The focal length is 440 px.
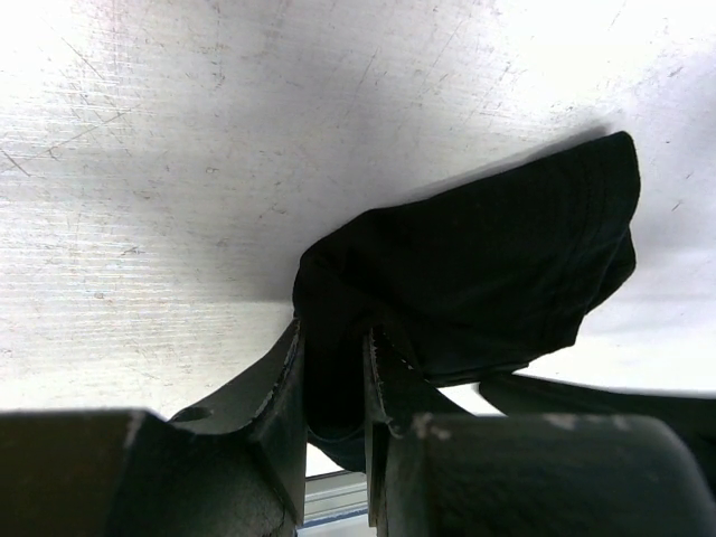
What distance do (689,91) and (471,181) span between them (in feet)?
0.248

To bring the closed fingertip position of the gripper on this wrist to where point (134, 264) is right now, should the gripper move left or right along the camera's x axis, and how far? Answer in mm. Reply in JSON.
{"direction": "left", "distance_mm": 58}

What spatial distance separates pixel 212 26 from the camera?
8.9 centimetres

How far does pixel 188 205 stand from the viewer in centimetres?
11.7

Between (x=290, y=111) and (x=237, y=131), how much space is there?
1.4cm

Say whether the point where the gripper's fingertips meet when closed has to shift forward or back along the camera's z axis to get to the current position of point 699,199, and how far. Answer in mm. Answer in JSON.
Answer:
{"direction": "forward", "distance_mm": 34}

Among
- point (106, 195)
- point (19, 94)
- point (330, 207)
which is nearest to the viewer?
point (19, 94)

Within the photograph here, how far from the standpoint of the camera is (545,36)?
0.111 metres

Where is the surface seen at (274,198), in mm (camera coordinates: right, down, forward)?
(-23, -21, 123)

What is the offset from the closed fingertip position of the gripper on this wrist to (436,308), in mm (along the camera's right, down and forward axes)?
(35, -4, 12)

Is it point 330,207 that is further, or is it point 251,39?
point 330,207

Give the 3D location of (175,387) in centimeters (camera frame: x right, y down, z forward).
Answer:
(-7.1, 4.5, 17.3)

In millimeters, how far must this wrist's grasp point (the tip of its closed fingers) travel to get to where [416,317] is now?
30

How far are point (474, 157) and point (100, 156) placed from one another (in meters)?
0.101

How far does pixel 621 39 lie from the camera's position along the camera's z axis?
0.389 feet

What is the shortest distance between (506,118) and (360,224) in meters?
0.052

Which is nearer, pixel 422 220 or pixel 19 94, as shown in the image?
pixel 19 94

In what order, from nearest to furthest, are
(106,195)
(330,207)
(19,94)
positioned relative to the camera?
(19,94) → (106,195) → (330,207)

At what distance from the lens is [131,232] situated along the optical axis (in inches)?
4.64

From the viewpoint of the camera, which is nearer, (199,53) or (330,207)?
(199,53)

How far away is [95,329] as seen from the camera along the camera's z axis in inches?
5.47

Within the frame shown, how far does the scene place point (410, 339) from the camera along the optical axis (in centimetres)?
16.6

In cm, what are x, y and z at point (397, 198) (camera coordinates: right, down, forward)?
(1.3, -2.3, 13.6)

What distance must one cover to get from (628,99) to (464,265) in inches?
2.81

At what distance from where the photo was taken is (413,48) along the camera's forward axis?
104 millimetres

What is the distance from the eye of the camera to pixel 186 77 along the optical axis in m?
0.094

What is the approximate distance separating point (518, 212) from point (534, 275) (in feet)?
0.107
